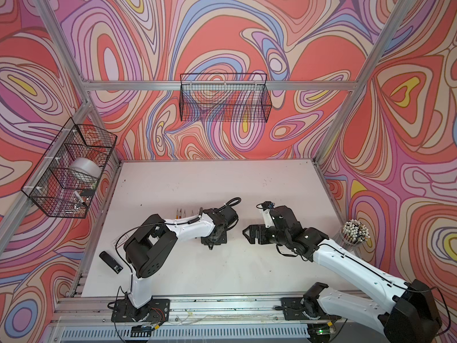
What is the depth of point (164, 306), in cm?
75.0
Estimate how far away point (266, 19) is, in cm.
76.4
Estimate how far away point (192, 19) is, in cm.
75.9
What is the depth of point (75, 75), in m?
0.85
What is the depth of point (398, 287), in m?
0.43
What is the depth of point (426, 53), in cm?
64.0
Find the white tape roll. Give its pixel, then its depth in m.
(86, 169), 0.739 m
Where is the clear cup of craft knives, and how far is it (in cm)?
(353, 232), 74.3 cm
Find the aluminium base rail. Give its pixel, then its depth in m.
(192, 320), 0.739 m
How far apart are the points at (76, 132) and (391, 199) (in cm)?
121.7
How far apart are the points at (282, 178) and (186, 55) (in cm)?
75.8
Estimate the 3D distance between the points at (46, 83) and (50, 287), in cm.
71.7
